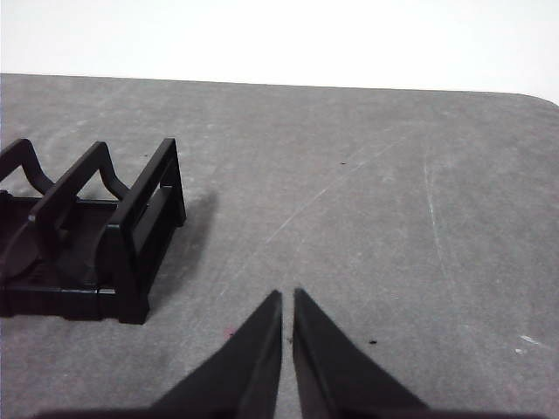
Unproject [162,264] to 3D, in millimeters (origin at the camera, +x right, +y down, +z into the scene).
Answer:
(-95, 43, 303)

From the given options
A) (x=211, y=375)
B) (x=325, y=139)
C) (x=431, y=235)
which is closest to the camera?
(x=211, y=375)

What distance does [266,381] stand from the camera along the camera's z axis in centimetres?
8.9

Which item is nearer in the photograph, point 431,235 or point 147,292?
point 147,292

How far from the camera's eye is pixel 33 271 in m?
0.274

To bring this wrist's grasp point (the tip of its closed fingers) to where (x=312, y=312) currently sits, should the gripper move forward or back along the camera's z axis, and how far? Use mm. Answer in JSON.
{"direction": "back", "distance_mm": 21}

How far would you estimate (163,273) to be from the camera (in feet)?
0.963

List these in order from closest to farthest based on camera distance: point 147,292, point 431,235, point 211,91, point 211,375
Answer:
point 211,375
point 147,292
point 431,235
point 211,91

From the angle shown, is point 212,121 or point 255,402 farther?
point 212,121

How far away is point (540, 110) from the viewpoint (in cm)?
63.1

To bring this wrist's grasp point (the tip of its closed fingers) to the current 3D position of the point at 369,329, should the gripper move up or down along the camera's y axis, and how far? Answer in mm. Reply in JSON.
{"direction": "down", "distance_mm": 50}

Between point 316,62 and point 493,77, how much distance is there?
0.307m

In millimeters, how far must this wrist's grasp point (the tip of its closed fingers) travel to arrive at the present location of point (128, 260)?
140

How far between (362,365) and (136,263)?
0.638ft

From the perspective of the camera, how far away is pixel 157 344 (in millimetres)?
243

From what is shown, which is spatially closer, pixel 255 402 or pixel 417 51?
pixel 255 402

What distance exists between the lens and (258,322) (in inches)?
3.83

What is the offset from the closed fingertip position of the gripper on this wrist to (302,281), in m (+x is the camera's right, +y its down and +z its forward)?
(0.011, 0.025, 0.168)

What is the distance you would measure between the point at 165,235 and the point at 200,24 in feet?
1.527

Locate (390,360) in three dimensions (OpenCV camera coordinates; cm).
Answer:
(6.3, 9.2, 23.9)

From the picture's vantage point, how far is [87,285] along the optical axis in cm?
24.7

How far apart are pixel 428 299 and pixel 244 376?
9.28 inches

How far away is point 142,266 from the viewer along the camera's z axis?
25.6cm

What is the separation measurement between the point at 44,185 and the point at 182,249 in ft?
0.400

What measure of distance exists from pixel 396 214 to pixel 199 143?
0.252 meters

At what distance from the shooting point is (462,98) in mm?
667

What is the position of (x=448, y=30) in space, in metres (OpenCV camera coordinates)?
(0.264, -0.291, 0.644)
